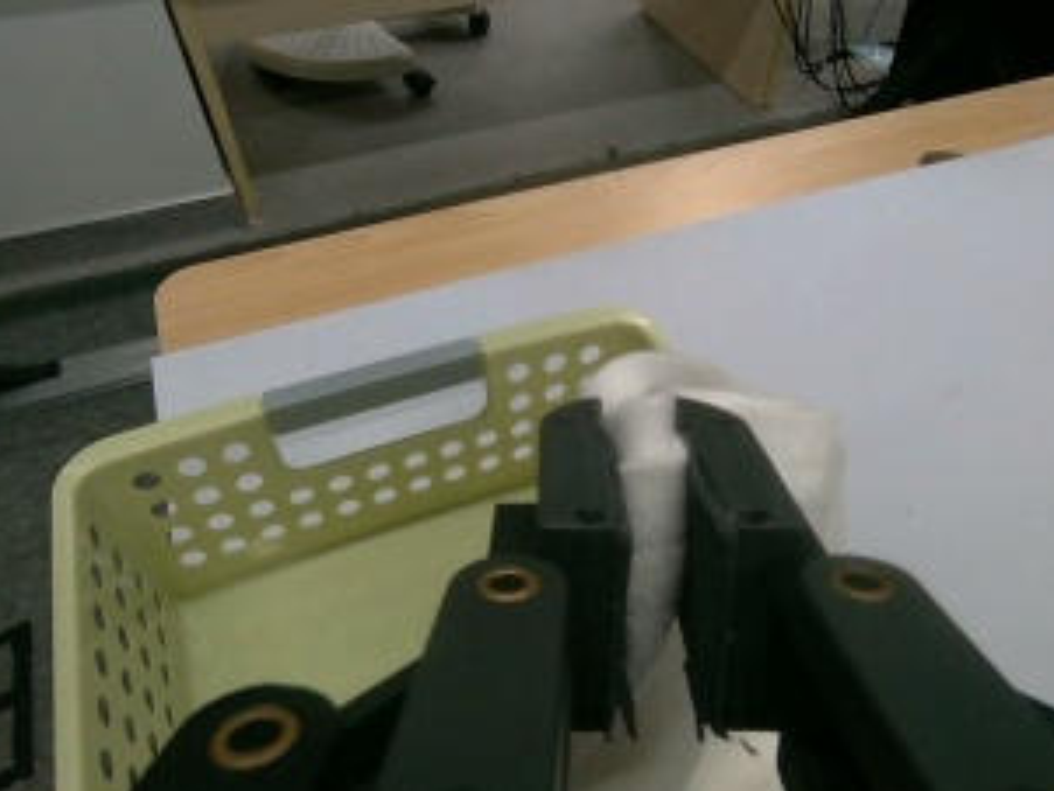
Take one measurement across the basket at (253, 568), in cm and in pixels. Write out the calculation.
Physical size ≈ 21.5 cm
Edges: (58, 662), (652, 333)
Size in the image = sqrt((652 - 58)^2 + (662 - 333)^2) = 679 px
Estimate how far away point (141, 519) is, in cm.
26.5
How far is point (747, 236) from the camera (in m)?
0.462
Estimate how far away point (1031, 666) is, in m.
0.295
